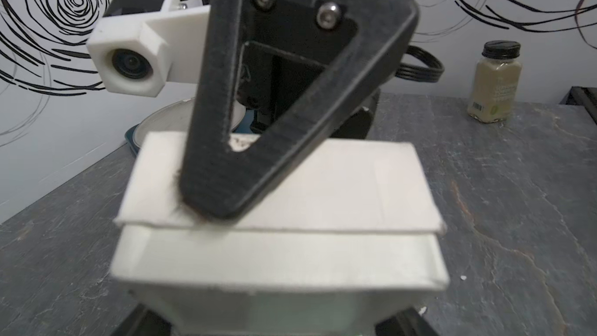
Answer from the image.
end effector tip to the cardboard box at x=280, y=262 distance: 1.5 in.
